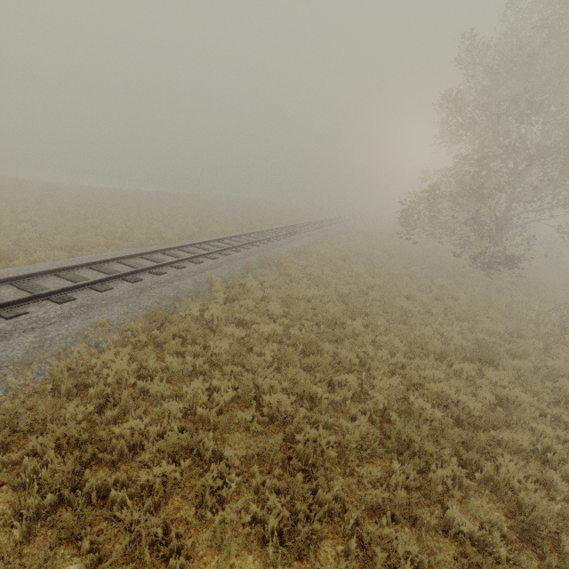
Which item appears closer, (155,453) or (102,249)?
(155,453)

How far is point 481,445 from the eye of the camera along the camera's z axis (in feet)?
17.6

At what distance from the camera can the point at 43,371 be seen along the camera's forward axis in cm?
554

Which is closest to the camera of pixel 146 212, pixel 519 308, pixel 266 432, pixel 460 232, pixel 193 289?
pixel 266 432

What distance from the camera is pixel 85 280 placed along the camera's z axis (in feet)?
28.6

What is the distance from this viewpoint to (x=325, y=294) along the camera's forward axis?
38.7 feet

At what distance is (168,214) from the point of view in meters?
25.7

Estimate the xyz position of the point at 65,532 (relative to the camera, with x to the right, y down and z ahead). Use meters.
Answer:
(-2.59, 2.94, 3.37)

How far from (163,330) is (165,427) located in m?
3.24

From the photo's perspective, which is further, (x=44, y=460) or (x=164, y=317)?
(x=164, y=317)

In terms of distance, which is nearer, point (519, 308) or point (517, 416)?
point (517, 416)

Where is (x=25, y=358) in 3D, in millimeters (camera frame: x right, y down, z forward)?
(-5028, 1440, 5520)

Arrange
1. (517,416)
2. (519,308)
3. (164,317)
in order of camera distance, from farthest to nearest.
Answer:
(519,308) > (164,317) > (517,416)

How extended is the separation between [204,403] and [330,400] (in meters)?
2.65

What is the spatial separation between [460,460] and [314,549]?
337cm

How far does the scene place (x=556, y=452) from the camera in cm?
562

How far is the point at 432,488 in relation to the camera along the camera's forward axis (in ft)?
14.9

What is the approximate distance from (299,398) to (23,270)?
32.0ft

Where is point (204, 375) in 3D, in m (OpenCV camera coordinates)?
(-1.84, 2.11, 6.58)

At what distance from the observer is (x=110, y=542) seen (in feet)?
11.4

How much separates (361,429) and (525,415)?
4.24 metres

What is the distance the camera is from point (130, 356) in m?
6.46
